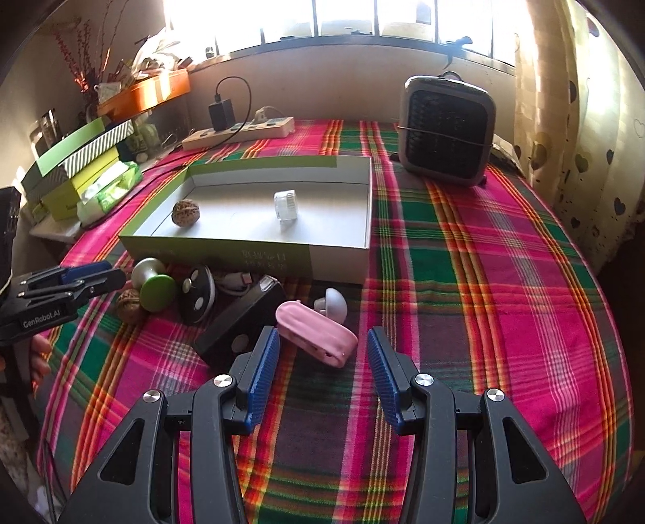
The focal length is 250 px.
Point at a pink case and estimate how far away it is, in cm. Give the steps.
Pixel: (317, 333)
Endpoints: (275, 312), (351, 354)
Size in pixels = sqrt((351 - 275)^2 + (354 - 312)^2) = 87 px
True size: about 4.8 cm
Distance from the camera = focal length * true size / size in pixels = 250 * 4.8 / 87 = 13.8 cm
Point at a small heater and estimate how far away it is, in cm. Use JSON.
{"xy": [448, 131], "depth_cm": 22.3}
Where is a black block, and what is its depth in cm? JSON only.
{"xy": [242, 327], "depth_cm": 13.6}
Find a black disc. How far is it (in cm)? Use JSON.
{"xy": [198, 296], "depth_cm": 15.7}
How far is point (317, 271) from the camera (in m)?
0.176
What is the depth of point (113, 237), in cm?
25.6
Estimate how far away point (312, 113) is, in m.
0.523
